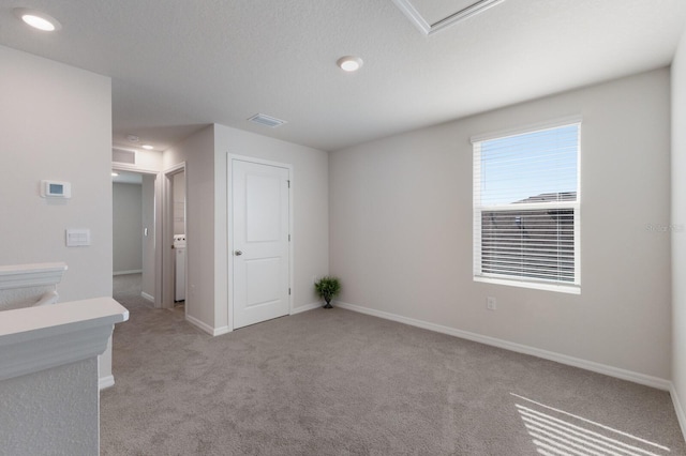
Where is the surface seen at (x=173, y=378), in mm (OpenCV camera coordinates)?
(-1386, 1228, 2525)

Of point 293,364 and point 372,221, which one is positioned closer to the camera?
point 293,364

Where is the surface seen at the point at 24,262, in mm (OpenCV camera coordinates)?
(-2158, 236, 2096)

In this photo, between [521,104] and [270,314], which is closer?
[521,104]

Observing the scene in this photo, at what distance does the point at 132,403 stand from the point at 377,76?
301 cm

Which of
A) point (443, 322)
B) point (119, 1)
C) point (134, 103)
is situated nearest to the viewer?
point (119, 1)

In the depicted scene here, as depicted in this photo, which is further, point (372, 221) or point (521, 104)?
point (372, 221)

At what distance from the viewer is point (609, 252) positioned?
100 inches

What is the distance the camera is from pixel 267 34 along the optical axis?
1.93 metres

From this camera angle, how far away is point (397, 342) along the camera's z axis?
3.29 m

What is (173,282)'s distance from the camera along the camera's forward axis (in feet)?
15.9

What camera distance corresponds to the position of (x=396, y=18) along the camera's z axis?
180 cm

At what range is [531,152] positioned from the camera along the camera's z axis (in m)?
2.98

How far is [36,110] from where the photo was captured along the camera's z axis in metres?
2.18

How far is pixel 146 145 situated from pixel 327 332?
140 inches

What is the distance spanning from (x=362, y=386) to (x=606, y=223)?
239 cm

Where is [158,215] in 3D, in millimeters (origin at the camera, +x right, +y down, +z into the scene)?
(-2804, -187, 4695)

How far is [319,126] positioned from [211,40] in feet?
5.79

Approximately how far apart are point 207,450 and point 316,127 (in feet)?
10.4

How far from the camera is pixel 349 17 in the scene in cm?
178

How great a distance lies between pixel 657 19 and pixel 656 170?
3.59 ft

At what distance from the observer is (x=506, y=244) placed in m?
3.18

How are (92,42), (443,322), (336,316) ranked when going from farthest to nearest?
(336,316)
(443,322)
(92,42)
